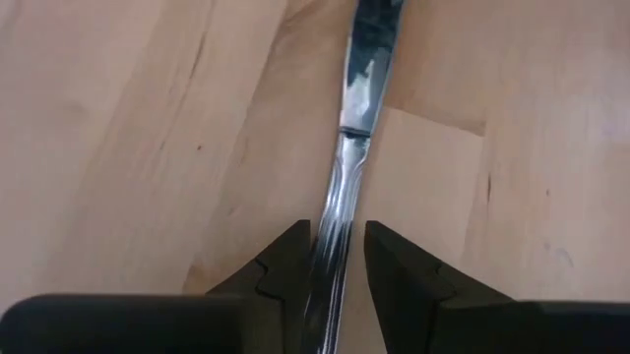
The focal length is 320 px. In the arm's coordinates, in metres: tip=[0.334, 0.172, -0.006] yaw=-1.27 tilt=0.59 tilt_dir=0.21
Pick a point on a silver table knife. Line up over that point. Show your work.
Silver table knife: at (345, 158)
Going straight down, the gripper lands at: (342, 233)
Offset right in the image: about 0.002 m
Offset up in the image: about 0.027 m
Image right, in the arm's axes = (cos(yaw), sin(yaw)) = (cos(-1.27), sin(-1.27)) = (0.296, -0.955)
Image up, in the arm's axes = (-sin(yaw), cos(yaw)) = (0.955, 0.296)
Move = offset right * image right + offset up * image up = 0.002 * (0.296, -0.955) + 0.027 * (0.955, 0.296) = (0.026, 0.006) m
New position = tip + move = (0.334, 0.172) + (0.026, 0.006) = (0.360, 0.178) m
Distance to move = sqrt(0.026^2 + 0.006^2) = 0.027 m
Lined up already (within 0.02 m)? 0.027 >= 0.02, so no
